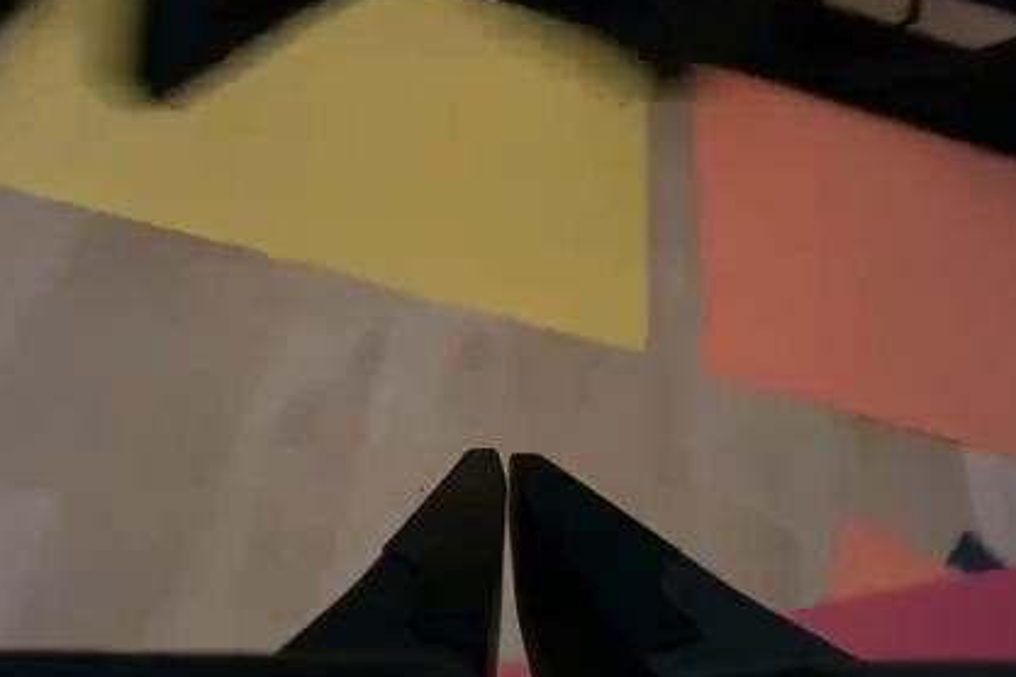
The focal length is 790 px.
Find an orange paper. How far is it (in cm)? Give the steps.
Position in the image: (880, 566)
Edge pixels: (880, 528), (892, 588)
Apparent size = √((892 − 880)² + (588 − 528)²) = 61 px
Real size ≈ 2.3 cm
Depth = focal length × real size / apparent size = 790 × 2.3 / 61 = 29.8 cm
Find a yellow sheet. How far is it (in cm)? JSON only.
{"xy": [410, 154], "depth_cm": 37.5}
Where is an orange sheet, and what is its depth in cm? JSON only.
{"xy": [951, 293], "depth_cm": 40.3}
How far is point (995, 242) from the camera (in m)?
0.432
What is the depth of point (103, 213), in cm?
31.9
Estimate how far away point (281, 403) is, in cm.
29.1
